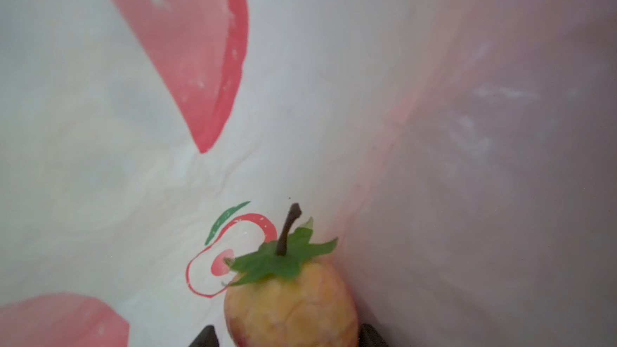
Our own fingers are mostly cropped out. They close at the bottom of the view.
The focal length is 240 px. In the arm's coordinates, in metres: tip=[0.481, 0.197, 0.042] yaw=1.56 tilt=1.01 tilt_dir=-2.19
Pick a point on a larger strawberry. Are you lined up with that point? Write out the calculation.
Larger strawberry: pixel (291, 319)
Spot straight below the gripper: (286, 336)
Gap right in the picture ≈ 0.018 m
Gap up in the picture ≈ 0.015 m
Picture right, in the arm's axes = (cos(yaw), sin(yaw)) = (cos(1.56), sin(1.56)) = (0.011, 1.000)
Picture up, in the arm's axes = (-sin(yaw), cos(yaw)) = (-1.000, 0.011)
Move = gap right × picture right + gap up × picture up = 0.018 × (0.011, 1.000) + 0.015 × (-1.000, 0.011) = (-0.015, 0.018) m
New position = tip + move = (0.481, 0.197) + (-0.015, 0.018) = (0.466, 0.215) m
Distance to move = √((-0.015)² + 0.018²) = 0.023 m
Lined up (within 0.02 m)? 0.023 ≥ 0.02, so no
